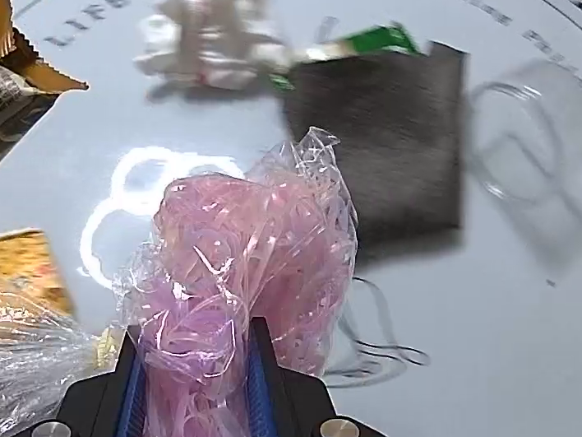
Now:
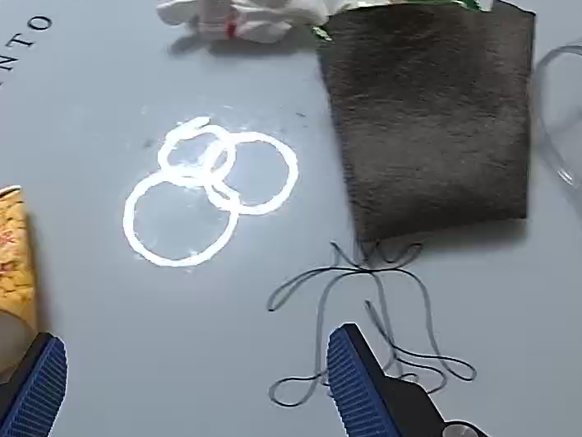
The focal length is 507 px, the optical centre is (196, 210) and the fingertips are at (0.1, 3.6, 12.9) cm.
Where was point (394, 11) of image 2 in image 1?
[344, 62]
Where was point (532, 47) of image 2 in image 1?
[463, 83]
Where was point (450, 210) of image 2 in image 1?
[396, 226]
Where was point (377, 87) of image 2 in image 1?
[330, 127]
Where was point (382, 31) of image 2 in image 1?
[334, 80]
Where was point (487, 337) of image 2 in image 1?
[434, 329]
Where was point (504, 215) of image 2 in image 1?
[442, 227]
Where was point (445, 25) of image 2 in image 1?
[388, 70]
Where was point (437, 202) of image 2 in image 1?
[384, 220]
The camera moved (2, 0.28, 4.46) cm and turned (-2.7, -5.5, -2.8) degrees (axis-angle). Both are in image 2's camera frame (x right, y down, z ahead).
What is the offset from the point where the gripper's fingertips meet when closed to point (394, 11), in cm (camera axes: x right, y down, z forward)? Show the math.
Match in image 1: (344, 62)
Lens distortion: too large to triangulate
Depth ≈ 21.9 cm
Right of the camera ≈ 9.7 cm
Down from the camera ≈ -9.7 cm
From the fingertips = (right, down, depth) - fingertips = (9.7, -9.7, 21.9) - (0.1, 3.6, 12.9) = (9.6, -13.3, 9.0) cm
Would closing now pinch that exact spot? no
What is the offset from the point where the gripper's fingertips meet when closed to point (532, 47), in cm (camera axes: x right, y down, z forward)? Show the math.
Match in image 1: (463, 83)
Lens distortion: too large to triangulate
Depth ≈ 21.9 cm
Right of the camera ≈ 18.2 cm
Down from the camera ≈ -8.8 cm
From the fingertips = (right, down, depth) - fingertips = (18.2, -8.8, 21.9) - (0.1, 3.6, 12.9) = (18.1, -12.4, 9.0) cm
Would closing now pinch that exact spot? no
